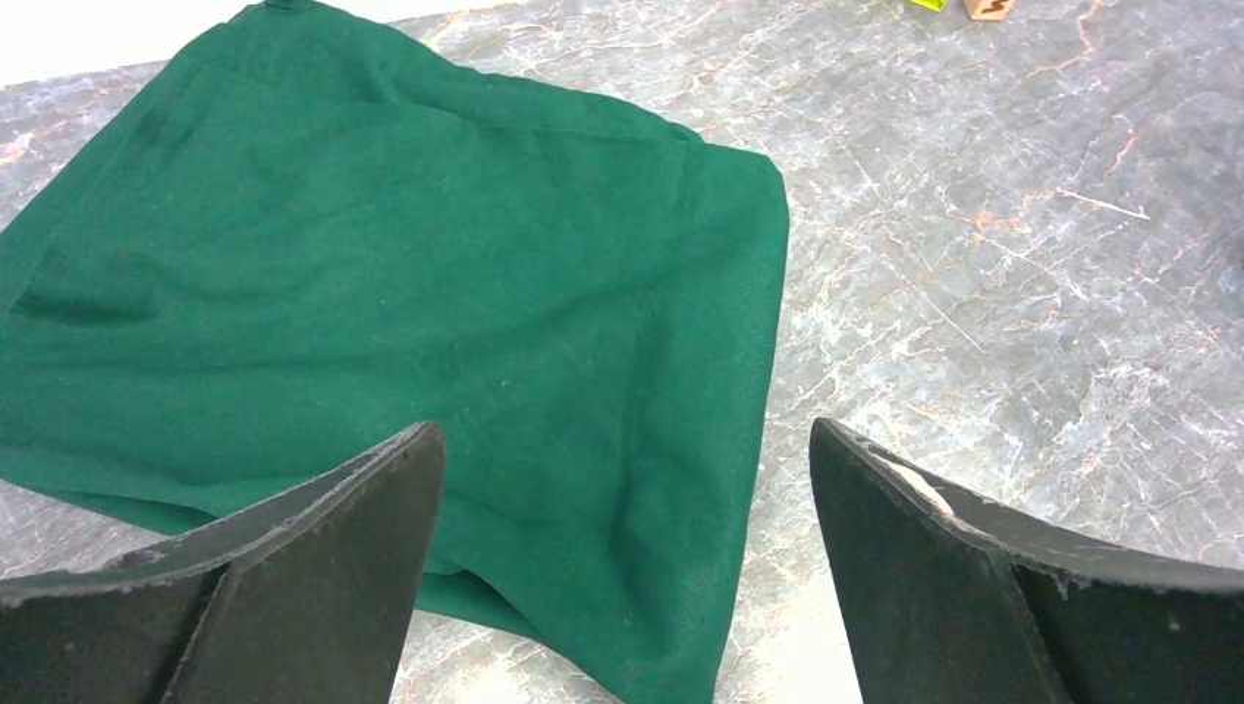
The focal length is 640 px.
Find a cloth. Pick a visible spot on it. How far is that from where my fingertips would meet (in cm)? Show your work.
Where the fingertips would meet: at (623, 433), depth ≈ 14.9 cm
Cloth: at (364, 241), depth ≈ 34.3 cm
Ahead = object depth - fingertip depth = 34.3 - 14.9 = 19.4 cm
Right of the fingertips ≈ -14.3 cm
Down from the fingertips ≈ -8.0 cm
Straight-line distance = sqrt(ahead^2 + right^2 + down^2) = sqrt(19.4^2 + (-14.3)^2 + (-8.0)^2) = 25.4 cm
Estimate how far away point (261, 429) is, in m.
0.292
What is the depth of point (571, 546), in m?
0.274
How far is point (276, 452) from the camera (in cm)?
28.8
